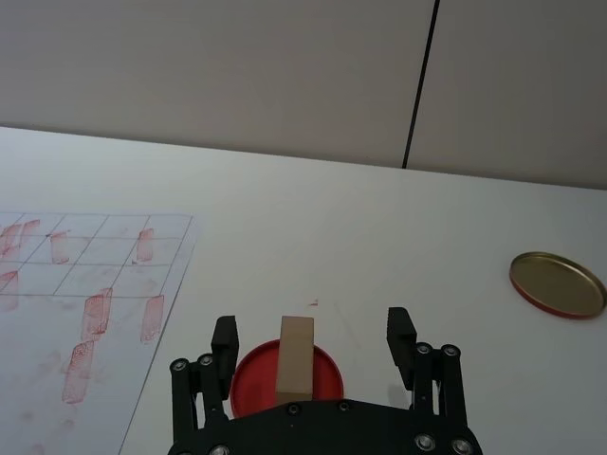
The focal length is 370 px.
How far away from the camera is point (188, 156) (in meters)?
0.426

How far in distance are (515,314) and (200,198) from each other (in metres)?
0.294

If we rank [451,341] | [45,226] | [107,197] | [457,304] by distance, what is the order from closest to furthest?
1. [451,341]
2. [457,304]
3. [45,226]
4. [107,197]

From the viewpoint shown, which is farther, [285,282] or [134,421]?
[285,282]

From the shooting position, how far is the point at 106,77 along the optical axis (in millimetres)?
414

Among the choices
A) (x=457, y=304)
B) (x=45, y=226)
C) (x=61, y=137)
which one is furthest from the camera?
(x=61, y=137)

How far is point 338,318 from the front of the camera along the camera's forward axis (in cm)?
27.6

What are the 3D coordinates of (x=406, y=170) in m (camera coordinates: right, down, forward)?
(0.117, -0.064, 0.417)

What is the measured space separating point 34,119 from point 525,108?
0.564 m

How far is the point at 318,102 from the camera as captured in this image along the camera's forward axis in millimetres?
396

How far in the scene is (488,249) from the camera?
1.086 feet

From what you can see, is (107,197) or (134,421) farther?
(107,197)

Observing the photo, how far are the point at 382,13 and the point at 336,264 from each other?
229 mm

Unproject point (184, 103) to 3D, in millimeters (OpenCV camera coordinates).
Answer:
(-132, -140, 421)

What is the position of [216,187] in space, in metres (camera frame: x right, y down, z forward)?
(-0.087, -0.042, 0.385)

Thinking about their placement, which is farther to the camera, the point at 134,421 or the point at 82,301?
the point at 82,301

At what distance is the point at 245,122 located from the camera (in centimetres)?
42.5

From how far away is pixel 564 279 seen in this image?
30.4 cm

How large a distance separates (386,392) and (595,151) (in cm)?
34.1

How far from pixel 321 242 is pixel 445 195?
0.148m

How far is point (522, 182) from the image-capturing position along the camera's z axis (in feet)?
1.324

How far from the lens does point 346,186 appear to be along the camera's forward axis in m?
0.393

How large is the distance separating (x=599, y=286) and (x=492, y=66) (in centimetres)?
21.3
